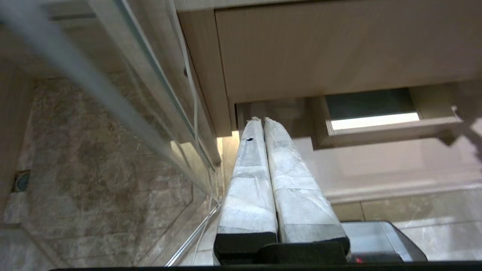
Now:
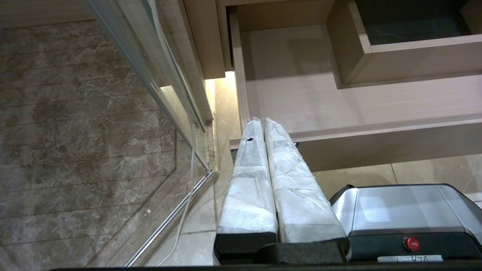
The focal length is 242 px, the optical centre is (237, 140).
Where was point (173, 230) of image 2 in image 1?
[191, 248]
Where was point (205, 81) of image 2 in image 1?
[216, 138]
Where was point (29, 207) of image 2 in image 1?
[81, 230]
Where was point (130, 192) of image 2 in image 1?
[158, 219]
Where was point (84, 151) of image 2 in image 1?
[120, 185]
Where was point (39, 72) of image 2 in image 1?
[80, 118]
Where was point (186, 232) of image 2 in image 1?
[201, 249]
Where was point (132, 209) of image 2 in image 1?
[160, 232]
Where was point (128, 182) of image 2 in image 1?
[156, 211]
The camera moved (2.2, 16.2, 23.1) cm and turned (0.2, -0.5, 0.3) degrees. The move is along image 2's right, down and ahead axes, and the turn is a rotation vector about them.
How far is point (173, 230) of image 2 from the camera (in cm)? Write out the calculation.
Same point in image 1: (191, 248)
Lens distortion: small
Without the rotation = (191, 248) rotated by (-0.2, 0.5, -0.3) degrees = (194, 249)
Parallax in x = 194 − 173 = 21 px
Pixels from centre = 194 − 237 = -43 px
Depth = (focal length × move right − pixels from centre × move ahead) ÷ parallax = (242 × 2.2 − (-43) × 23.1) ÷ 21 = (532.4 − (-993.3)) ÷ 21 = 1525.7 ÷ 21 = 72.7 cm
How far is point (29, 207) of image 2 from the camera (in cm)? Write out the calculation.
Same point in image 1: (81, 230)
Lens distortion: small
Without the rotation = (81, 230) rotated by (-0.2, 0.5, -0.3) degrees = (84, 231)
Parallax in x = 84 − 29 = 55 px
Pixels from centre = 84 − 237 = -153 px
Depth = (focal length × move right − pixels from centre × move ahead) ÷ parallax = (242 × 2.2 − (-153) × 23.1) ÷ 55 = (532.4 − (-3534.3)) ÷ 55 = 4066.7 ÷ 55 = 73.9 cm
